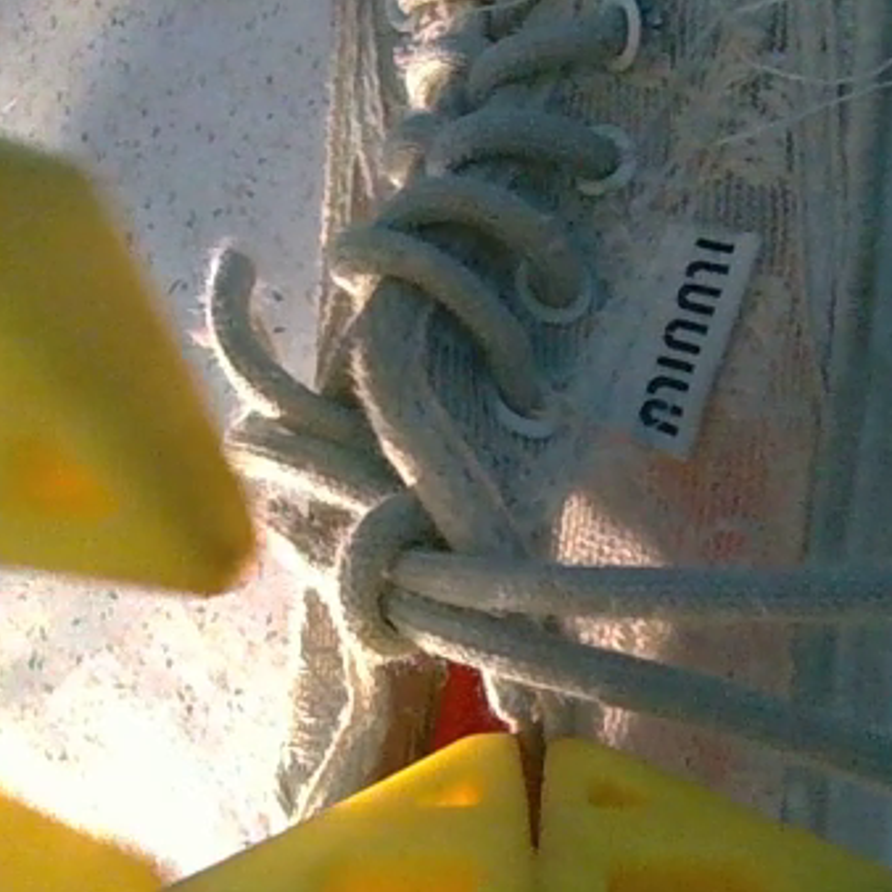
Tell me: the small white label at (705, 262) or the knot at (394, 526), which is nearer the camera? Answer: knot
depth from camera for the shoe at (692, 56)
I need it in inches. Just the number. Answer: 4.5
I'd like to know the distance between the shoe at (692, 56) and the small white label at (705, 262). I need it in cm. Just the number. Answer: 2.4
